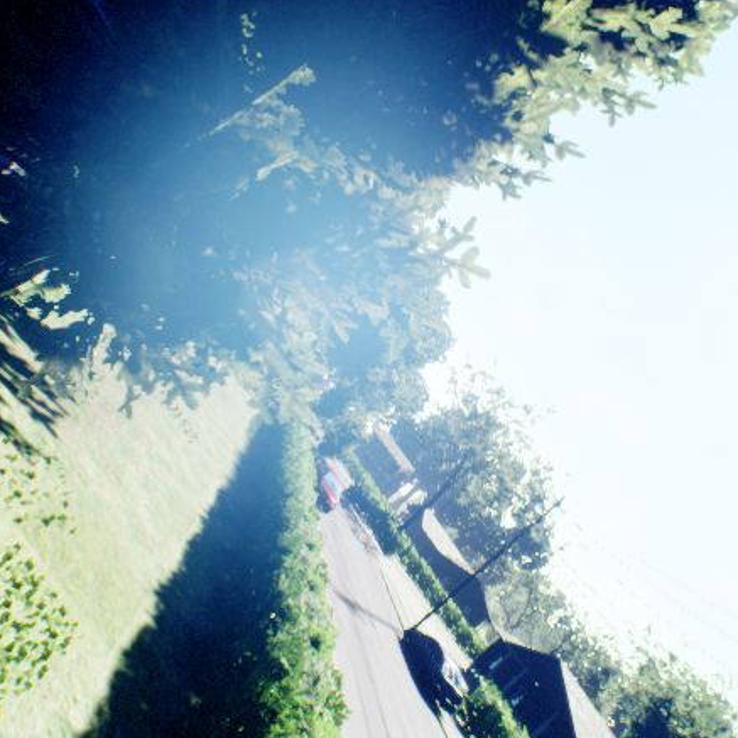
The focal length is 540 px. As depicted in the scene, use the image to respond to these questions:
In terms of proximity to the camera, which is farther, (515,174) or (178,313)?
(515,174)

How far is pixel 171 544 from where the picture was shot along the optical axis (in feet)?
36.2

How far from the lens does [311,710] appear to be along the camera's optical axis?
6.79 m

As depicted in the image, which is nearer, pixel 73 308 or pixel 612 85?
pixel 73 308

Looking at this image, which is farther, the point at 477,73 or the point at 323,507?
the point at 323,507

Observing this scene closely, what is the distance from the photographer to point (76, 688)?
21.6 feet

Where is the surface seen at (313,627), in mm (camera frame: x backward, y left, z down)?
(-8932, 770, 3881)

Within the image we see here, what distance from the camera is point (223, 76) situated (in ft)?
26.5

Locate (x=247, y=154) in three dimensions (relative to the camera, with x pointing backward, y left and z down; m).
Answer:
(-8.49, 1.88, -3.42)

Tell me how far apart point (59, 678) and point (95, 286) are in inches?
217

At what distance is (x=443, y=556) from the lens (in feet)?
248

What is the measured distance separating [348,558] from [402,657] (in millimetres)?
5874

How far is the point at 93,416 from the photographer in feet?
37.6

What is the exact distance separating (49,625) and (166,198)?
17.9 feet

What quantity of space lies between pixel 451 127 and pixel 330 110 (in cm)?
234

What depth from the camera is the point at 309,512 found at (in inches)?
590

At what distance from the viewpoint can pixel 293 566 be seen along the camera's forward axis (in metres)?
10.5

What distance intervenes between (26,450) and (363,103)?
25.0 ft

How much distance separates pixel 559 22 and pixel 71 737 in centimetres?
1130

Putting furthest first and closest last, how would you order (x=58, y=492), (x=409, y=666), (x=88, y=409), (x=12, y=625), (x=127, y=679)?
(x=409, y=666) > (x=88, y=409) > (x=58, y=492) > (x=127, y=679) > (x=12, y=625)

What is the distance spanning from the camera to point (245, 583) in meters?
10.8

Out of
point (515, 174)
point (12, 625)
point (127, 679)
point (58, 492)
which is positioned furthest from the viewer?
point (515, 174)

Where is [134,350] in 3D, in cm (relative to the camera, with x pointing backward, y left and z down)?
(-834, 335, -33)
